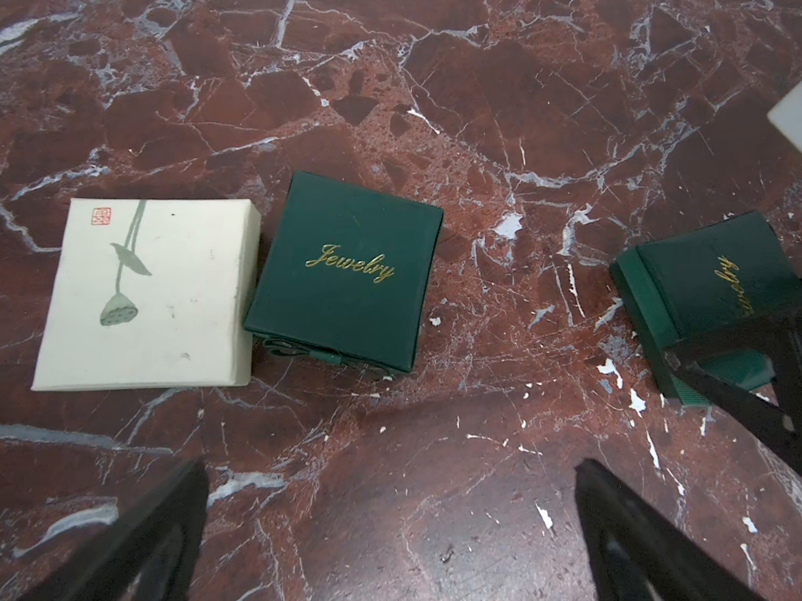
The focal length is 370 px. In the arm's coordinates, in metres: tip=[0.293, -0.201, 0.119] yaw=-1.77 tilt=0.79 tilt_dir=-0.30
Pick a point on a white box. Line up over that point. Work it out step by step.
White box: pixel (148, 295)
Spot straight below the gripper: (374, 440)
Gap right in the image ~ -0.112 m
Gap up in the image ~ 0.063 m
Image right, in the arm's axes = (cos(yaw), sin(yaw)) = (cos(-1.77), sin(-1.77)) = (-0.198, -0.980)
Image up, in the arm's axes = (-sin(yaw), cos(yaw)) = (0.980, -0.198)
Move = gap right * image right + gap up * image up = -0.112 * (-0.198, -0.980) + 0.063 * (0.980, -0.198) = (0.084, 0.097) m
New position = tip + move = (0.293, -0.201) + (0.084, 0.097) = (0.377, -0.104) m
Length of the move = sqrt(0.084**2 + 0.097**2) = 0.128 m
Lined up already (within 0.02 m)? 0.128 >= 0.02, so no
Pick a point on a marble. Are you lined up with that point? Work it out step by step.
Marble: pixel (496, 92)
Spot straight below the gripper: (374, 440)
Gap right in the image ~ 0.085 m
Gap up in the image ~ 0.220 m
Image right, in the arm's axes = (cos(yaw), sin(yaw)) = (cos(-1.77), sin(-1.77)) = (-0.198, -0.980)
Image up, in the arm's axes = (-sin(yaw), cos(yaw)) = (0.980, -0.198)
Move = gap right * image right + gap up * image up = 0.085 * (-0.198, -0.980) + 0.220 * (0.980, -0.198) = (0.199, -0.127) m
New position = tip + move = (0.293, -0.201) + (0.199, -0.127) = (0.492, -0.328) m
Length of the move = sqrt(0.199**2 + (-0.127)**2) = 0.236 m
Lined up (within 0.02 m)? 0.236 >= 0.02, so no
